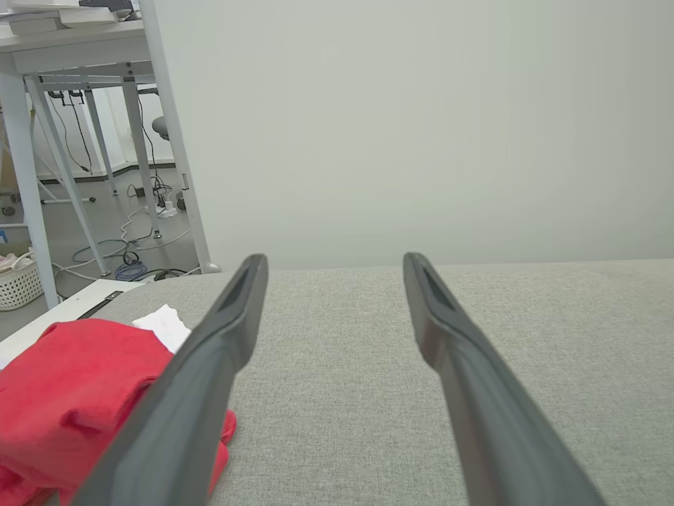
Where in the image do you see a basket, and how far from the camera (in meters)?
(1, 292), 1.037 meters

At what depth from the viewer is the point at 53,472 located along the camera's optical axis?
17.7 centimetres

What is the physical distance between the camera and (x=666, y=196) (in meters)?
0.648

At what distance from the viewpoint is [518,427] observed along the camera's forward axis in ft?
0.191

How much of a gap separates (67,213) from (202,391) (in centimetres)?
261.2

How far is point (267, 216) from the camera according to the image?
2.360ft

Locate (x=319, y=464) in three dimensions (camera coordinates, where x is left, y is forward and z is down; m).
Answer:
(0.013, 0.239, 0.147)

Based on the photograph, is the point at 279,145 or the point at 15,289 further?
the point at 15,289

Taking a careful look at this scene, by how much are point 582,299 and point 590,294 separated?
0.058 feet

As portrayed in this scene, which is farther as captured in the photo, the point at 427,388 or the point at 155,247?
the point at 155,247

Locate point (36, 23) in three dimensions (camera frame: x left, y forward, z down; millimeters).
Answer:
(612, 623, -468)

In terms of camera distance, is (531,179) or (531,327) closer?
(531,327)

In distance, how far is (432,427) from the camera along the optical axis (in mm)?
259

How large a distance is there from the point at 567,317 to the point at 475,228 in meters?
0.359

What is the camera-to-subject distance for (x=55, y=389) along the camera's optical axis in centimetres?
19.4

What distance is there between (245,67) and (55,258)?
142.6 cm

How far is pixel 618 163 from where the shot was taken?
62.5 cm

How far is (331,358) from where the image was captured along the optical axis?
1.065 feet
